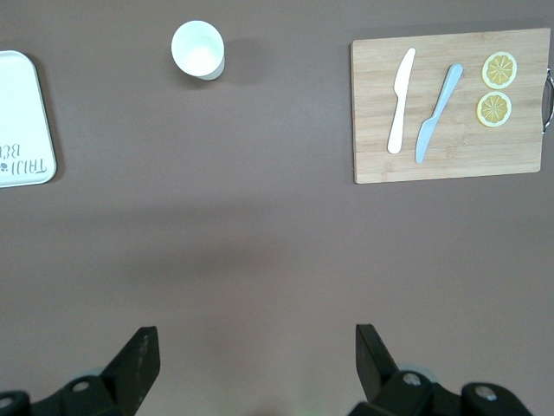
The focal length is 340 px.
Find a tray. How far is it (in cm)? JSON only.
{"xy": [22, 121], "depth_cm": 57.1}
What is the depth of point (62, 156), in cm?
58.5
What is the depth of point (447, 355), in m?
0.658
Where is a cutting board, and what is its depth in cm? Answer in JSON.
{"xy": [450, 108], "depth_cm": 57.2}
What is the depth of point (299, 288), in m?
0.631
